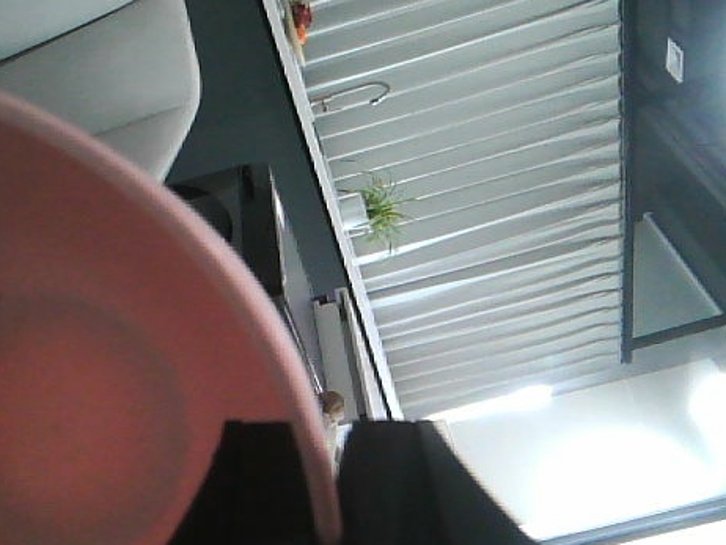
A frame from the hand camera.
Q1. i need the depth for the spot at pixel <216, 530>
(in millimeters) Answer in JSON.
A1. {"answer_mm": 83}

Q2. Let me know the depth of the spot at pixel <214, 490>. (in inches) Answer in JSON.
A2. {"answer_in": 3.5}

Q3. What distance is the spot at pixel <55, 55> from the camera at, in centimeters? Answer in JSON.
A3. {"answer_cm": 99.6}

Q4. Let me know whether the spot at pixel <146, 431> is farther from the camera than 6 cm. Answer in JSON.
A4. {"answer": true}

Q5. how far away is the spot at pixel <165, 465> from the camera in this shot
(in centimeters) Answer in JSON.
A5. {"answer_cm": 15.0}

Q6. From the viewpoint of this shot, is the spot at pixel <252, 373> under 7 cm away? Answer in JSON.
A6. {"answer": false}

